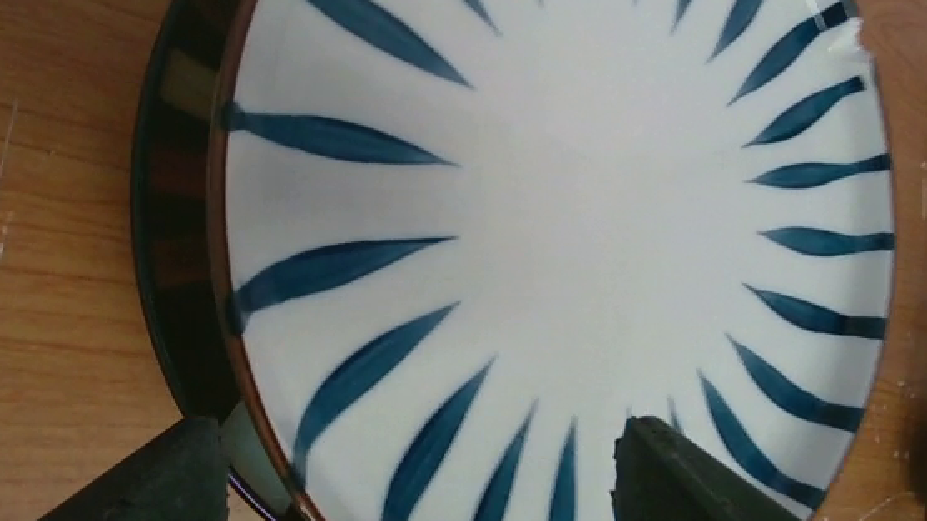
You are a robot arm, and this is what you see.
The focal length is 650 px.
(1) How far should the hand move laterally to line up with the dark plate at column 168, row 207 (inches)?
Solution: 2 in to the left
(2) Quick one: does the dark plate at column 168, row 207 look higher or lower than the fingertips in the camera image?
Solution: higher
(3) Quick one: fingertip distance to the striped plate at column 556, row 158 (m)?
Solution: 0.08 m
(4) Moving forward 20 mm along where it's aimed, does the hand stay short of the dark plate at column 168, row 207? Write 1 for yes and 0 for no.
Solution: 1
